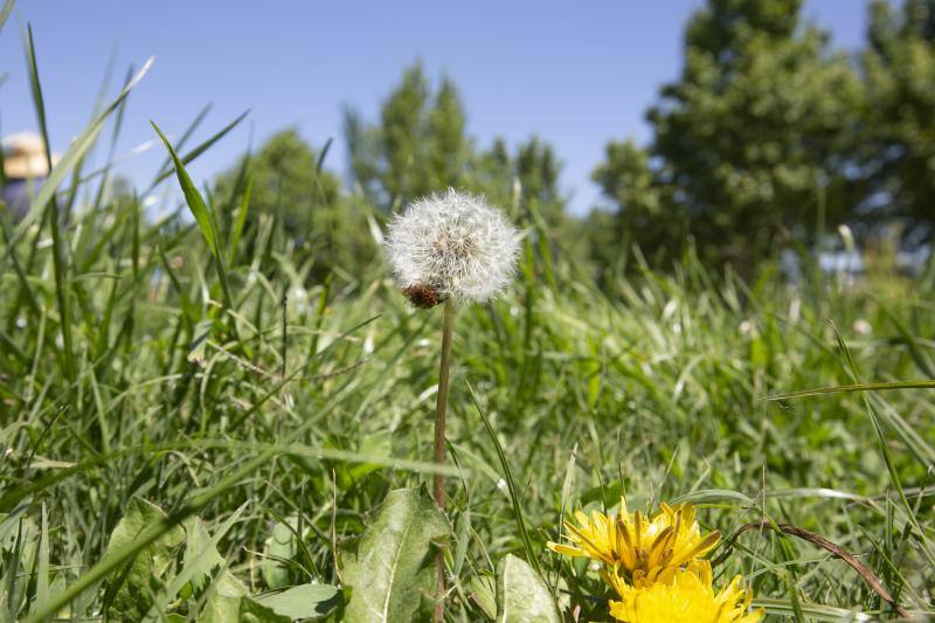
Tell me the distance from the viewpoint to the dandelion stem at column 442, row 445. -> 8.7 inches
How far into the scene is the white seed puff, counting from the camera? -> 9.9 inches
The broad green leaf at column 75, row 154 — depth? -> 10.4 inches
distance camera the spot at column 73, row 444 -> 13.2 inches
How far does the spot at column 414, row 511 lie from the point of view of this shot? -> 9.4 inches
